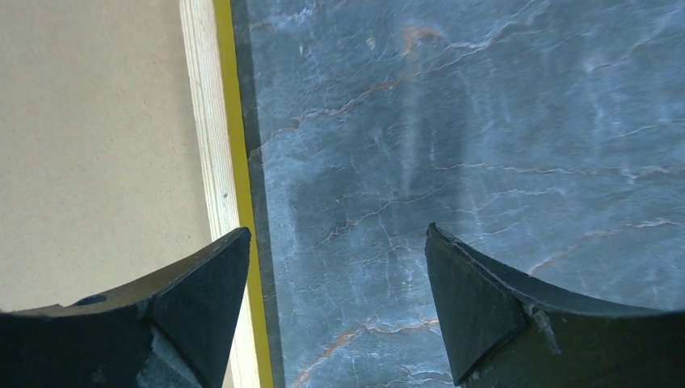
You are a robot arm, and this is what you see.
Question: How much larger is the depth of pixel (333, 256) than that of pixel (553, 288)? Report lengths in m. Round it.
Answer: by 0.10 m

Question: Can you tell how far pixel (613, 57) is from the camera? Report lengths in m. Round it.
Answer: 0.16 m or so.

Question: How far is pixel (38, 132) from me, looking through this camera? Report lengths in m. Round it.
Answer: It's roughly 0.18 m from the lens.

